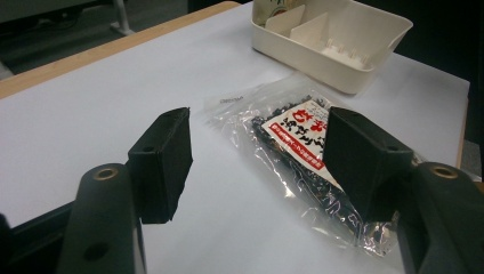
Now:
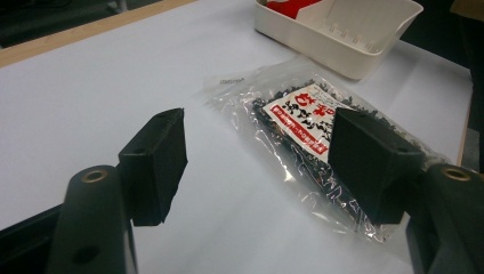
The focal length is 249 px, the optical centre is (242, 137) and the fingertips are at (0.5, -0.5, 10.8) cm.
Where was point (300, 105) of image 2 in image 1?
[298, 121]
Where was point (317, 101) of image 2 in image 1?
[315, 116]
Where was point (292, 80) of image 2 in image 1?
[290, 97]
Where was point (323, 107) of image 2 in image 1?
[320, 123]
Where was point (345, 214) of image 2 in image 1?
[344, 228]
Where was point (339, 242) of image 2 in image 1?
[340, 257]
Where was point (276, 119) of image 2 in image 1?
[275, 136]
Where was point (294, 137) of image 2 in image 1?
[292, 154]
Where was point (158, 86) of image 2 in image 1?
[160, 107]
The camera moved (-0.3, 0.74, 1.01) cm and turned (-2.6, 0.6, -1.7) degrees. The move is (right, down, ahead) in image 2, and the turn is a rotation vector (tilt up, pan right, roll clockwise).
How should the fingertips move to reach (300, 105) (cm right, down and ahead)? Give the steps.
In image 1: (298, 121)
Lens distortion: small
Without the rotation = (298, 121) rotated by (2.6, -0.6, 1.7) degrees = (296, 111)
Disparity in y = 111 - 105 = 6 px, too small to triangulate
Depth by eye ≈ 30.2 cm
Right of the camera ≈ 7.2 cm
Down from the camera ≈ -3.9 cm
From the fingertips = (right, down, depth) - fingertips = (7.2, -3.9, 30.2) - (0.5, -0.5, 10.8) = (6.7, -3.4, 19.4) cm
Between the fingers? no
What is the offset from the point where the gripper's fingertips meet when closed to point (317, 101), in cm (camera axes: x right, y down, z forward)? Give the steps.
In image 1: (315, 116)
Lens distortion: small
Without the rotation = (315, 116) rotated by (2.6, -0.6, 1.7) degrees = (313, 107)
Disparity in y = 107 - 101 = 6 px, too small to triangulate
Depth by eye ≈ 31.4 cm
Right of the camera ≈ 9.6 cm
Down from the camera ≈ -4.6 cm
From the fingertips = (right, down, depth) - fingertips = (9.6, -4.6, 31.4) - (0.5, -0.5, 10.8) = (9.1, -4.1, 20.6) cm
Between the fingers? no
